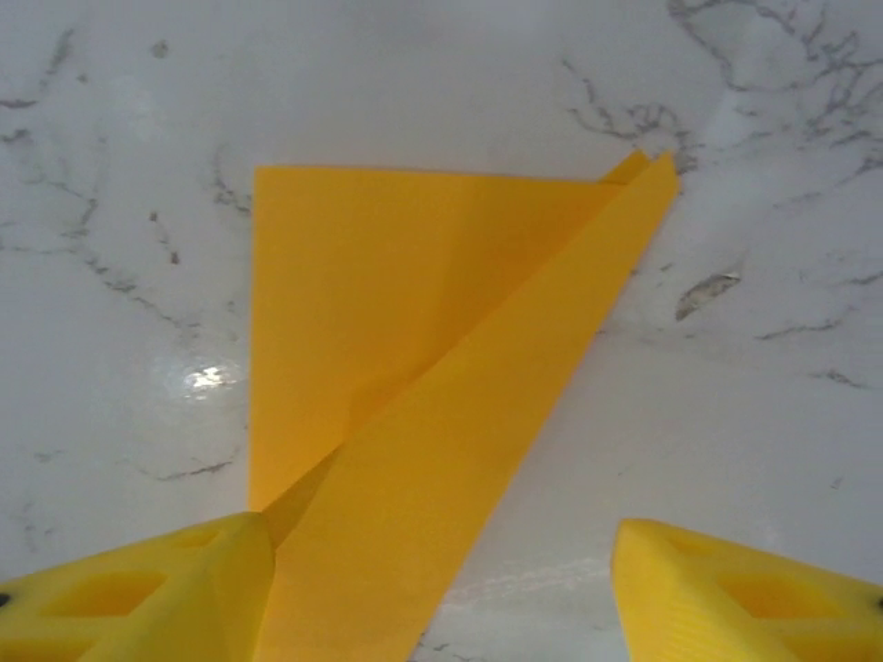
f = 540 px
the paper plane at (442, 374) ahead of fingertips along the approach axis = 0.03 m
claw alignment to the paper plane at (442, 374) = Left 0.00 m and up 0.02 m
